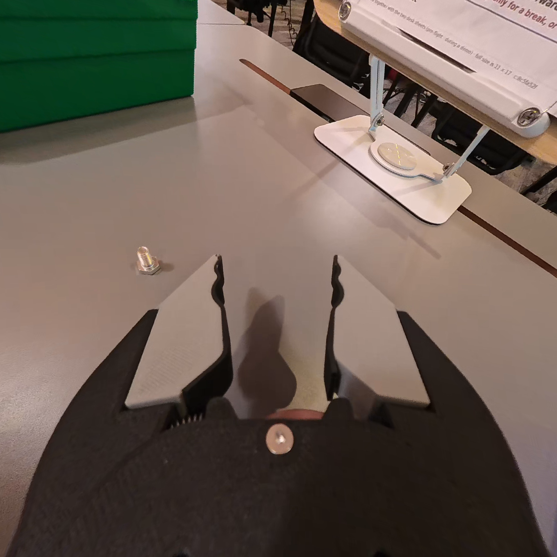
Point (461,22) sits deeper in the scene than point (203,324), by 106 mm.
The picture puts point (337,289) at a depth of 105 mm.
The z-distance from the camera to the short silver bolt at (146,263) is 172 mm.
From where the picture was taken, point (385,372) is about 68 mm away.
